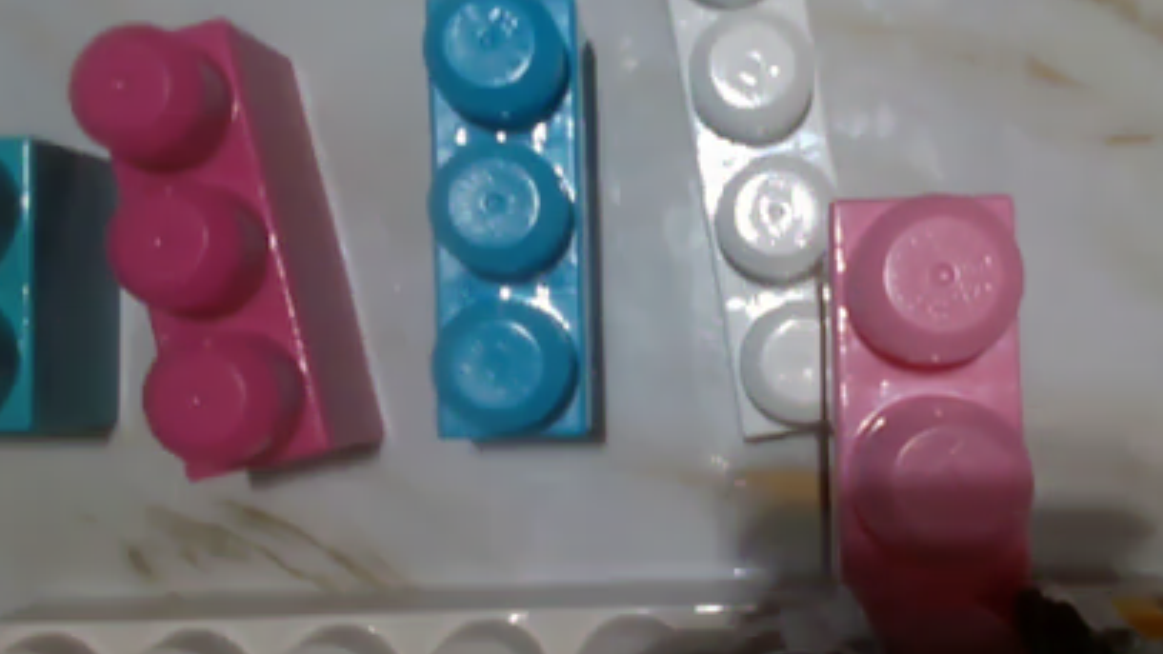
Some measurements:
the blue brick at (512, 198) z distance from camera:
25 centimeters.
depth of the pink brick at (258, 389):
25 centimeters.
